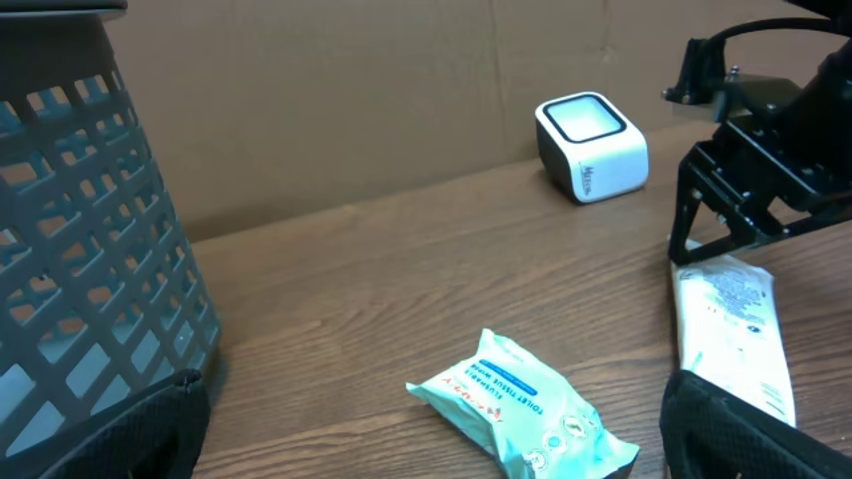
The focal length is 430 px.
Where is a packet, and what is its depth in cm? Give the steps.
Location: (507, 399)
Opposite edges: (494, 455), (561, 376)
Apparent size = √((561 − 494)² + (455 − 376)²) = 104 px
Real size ≈ 6.0 cm
Distance = focal length × real size / apparent size = 430 × 6.0 / 104 = 24.8 cm
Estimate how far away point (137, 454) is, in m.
0.07
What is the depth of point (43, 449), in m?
0.06
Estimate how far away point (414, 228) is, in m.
0.52
